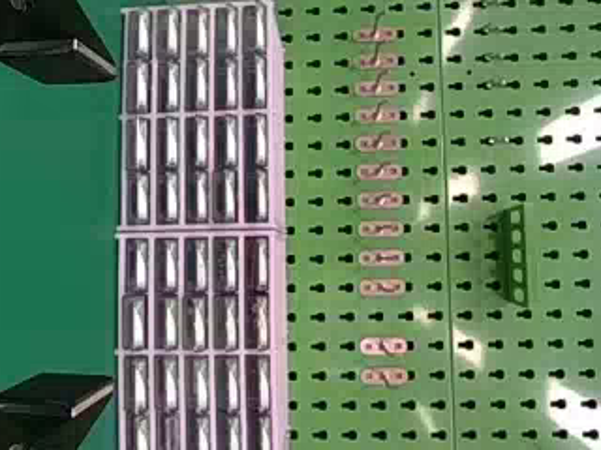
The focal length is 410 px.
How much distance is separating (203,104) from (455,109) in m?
0.426

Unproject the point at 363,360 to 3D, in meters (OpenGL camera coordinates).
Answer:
(0.107, -0.231, -0.683)

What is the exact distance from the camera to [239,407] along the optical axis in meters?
0.541

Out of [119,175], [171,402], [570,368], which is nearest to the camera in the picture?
[171,402]

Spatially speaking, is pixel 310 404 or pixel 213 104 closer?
pixel 213 104

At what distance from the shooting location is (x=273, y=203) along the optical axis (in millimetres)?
565

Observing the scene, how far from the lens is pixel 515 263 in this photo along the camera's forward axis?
637mm

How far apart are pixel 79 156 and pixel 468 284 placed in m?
0.613

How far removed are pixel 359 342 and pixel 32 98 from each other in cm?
56.6

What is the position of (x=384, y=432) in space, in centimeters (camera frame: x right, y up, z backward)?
(14.3, -35.5, -68.3)

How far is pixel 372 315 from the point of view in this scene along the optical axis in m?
0.700

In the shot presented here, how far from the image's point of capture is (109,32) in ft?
1.847

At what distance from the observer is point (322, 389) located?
685 millimetres

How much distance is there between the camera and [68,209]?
1.539 feet

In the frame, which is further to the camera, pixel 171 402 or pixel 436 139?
pixel 436 139

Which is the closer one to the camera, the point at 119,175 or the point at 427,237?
the point at 119,175

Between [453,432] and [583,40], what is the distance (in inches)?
28.05

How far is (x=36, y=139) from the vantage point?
0.420 m

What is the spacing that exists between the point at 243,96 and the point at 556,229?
559mm

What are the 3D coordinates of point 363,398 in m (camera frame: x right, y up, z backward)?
(0.106, -0.294, -0.679)

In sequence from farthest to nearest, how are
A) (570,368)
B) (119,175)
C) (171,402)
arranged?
1. (570,368)
2. (119,175)
3. (171,402)

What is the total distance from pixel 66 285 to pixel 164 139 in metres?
0.235

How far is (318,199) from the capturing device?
718mm
